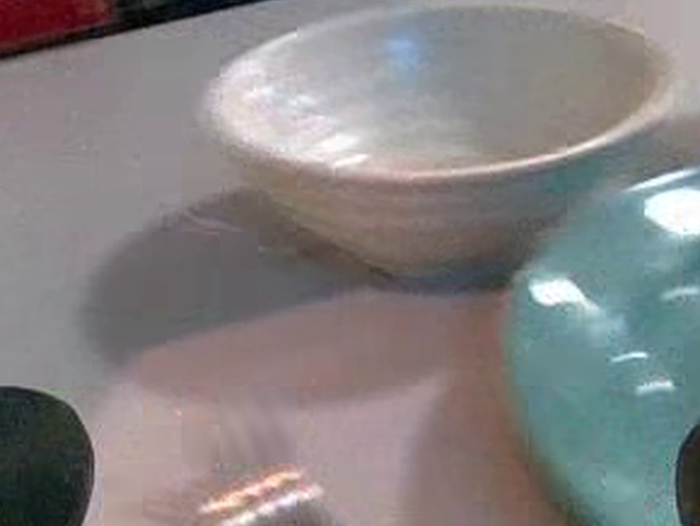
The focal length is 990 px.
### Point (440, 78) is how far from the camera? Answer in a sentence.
It's roughly 400 millimeters from the lens.

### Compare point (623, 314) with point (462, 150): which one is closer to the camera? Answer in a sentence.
Point (623, 314) is the nearer one.

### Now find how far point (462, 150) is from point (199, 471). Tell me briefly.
Around 185 millimeters.

